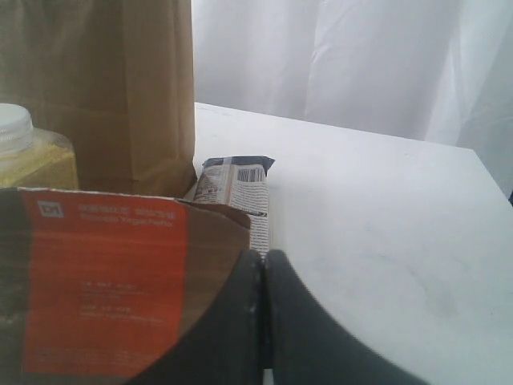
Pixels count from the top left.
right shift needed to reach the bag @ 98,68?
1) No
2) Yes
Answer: 1
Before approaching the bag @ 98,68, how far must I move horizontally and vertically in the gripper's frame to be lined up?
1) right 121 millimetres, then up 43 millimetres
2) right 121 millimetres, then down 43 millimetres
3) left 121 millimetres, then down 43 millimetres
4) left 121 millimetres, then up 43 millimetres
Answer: 4
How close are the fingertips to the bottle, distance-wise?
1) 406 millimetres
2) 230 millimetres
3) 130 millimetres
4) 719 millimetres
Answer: 2
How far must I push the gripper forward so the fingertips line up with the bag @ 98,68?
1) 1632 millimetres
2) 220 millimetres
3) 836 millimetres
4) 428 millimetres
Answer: 2
